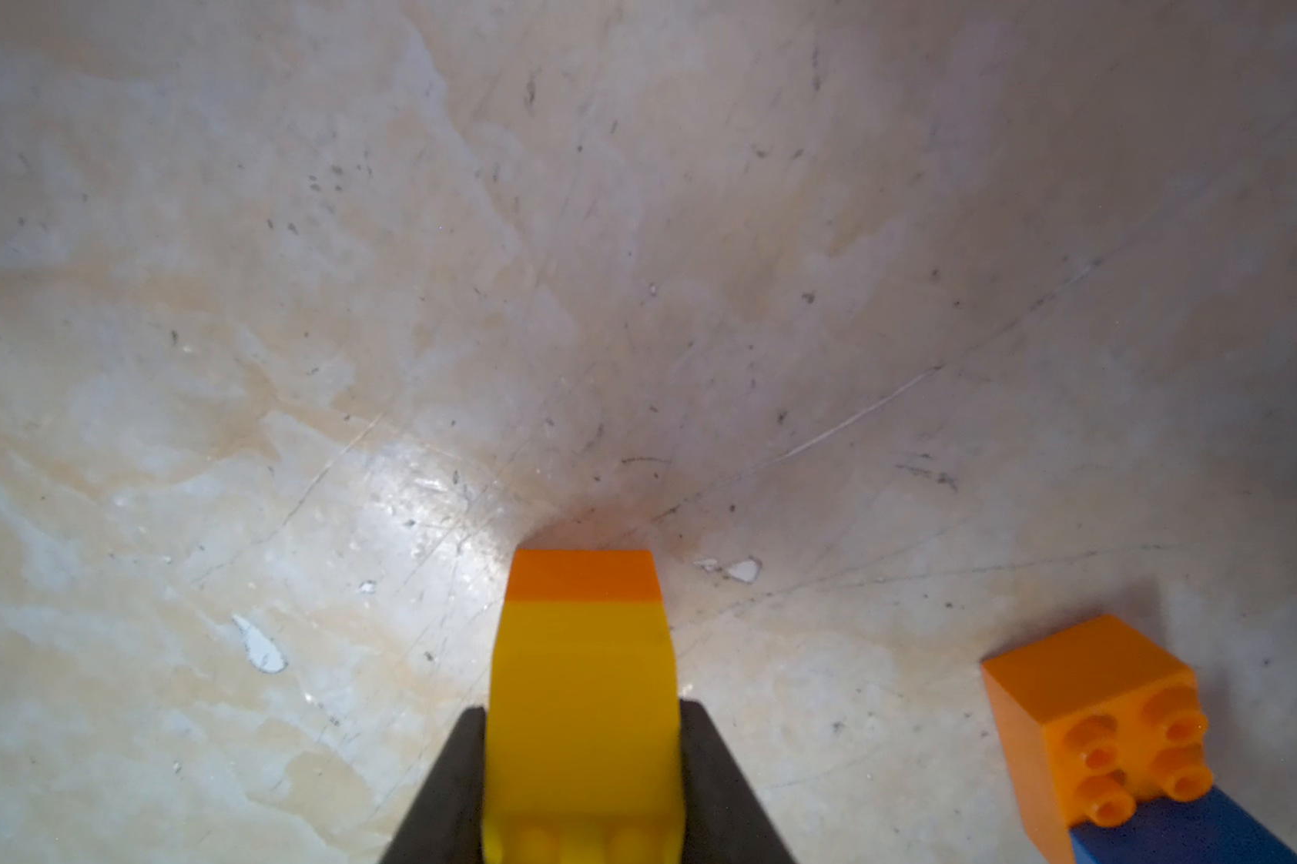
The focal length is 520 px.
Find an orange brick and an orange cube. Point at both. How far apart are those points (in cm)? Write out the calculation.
Orange brick: at (585, 574), depth ≈ 10.8 cm
Orange cube: at (1097, 713), depth ≈ 11.0 cm
Offset across the image ≈ 11.3 cm
Depth offset = 11.0 - 10.8 = 0.2 cm
Total distance = √(offset across the image² + depth offset²) = √(11.3² + 0.2²) = 11.3 cm
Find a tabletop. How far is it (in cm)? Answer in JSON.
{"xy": [231, 319], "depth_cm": 10.2}
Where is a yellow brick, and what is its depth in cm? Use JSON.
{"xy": [585, 688], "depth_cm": 8.6}
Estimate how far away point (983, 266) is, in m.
0.100
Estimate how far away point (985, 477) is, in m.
0.113
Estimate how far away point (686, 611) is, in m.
0.123
